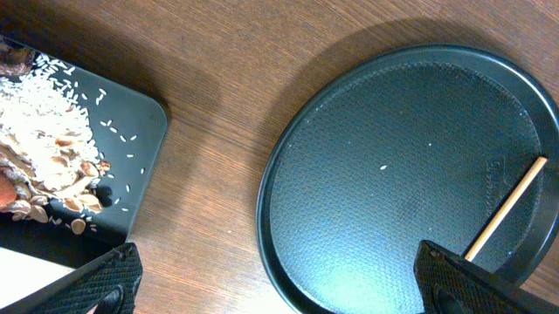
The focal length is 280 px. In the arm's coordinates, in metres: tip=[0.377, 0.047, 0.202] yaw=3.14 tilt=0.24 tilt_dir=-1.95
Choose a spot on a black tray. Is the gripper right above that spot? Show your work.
Black tray: pixel (438, 112)
Where the gripper would land: (261, 142)
Offset right in the picture ≈ 0.194 m
Offset up in the picture ≈ 0.032 m
Picture right, in the arm's axes = (cos(yaw), sin(yaw)) = (cos(3.14), sin(3.14)) = (-1.000, 0.002)
Picture up, in the arm's axes = (-sin(yaw), cos(yaw)) = (-0.002, -1.000)
Move = offset right · picture right + offset up · picture up = 0.194 · (-1.000, 0.002) + 0.032 · (-0.002, -1.000) = (-0.194, -0.032) m
New position = tip + move = (0.377, 0.047) + (-0.194, -0.032) = (0.183, 0.015) m
Distance to move = √((-0.194)² + (-0.032)²) = 0.197 m
Lined up (within 0.02 m)? 0.197 ≥ 0.02, so no
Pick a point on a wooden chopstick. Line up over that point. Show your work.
Wooden chopstick: pixel (536, 167)
Where the gripper would land: (261, 142)
Offset right in the picture ≈ 0.324 m
Offset up in the picture ≈ -0.030 m
Picture right, in the arm's axes = (cos(yaw), sin(yaw)) = (cos(3.14), sin(3.14)) = (-1.000, 0.002)
Picture up, in the arm's axes = (-sin(yaw), cos(yaw)) = (-0.002, -1.000)
Move = offset right · picture right + offset up · picture up = 0.324 · (-1.000, 0.002) + (-0.030) · (-0.002, -1.000) = (-0.324, 0.031) m
New position = tip + move = (0.377, 0.047) + (-0.324, 0.031) = (0.053, 0.078) m
Distance to move = √((-0.324)² + 0.031²) = 0.325 m
Lined up before the move (within 0.02 m)? 0.325 ≥ 0.02, so no
